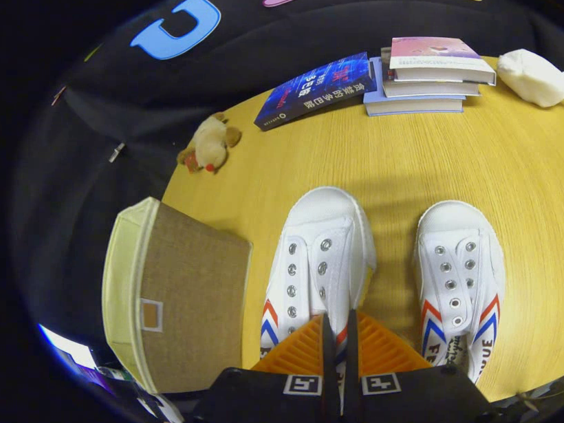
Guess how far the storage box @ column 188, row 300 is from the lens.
0.23 m

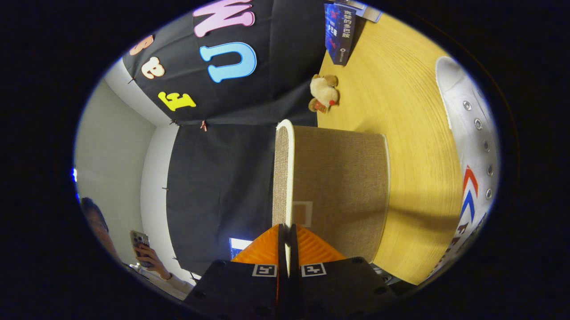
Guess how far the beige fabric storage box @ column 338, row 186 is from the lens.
0.18 m

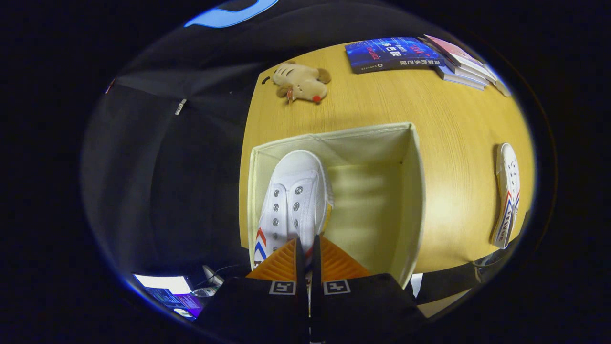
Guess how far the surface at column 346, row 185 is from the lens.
0.31 m

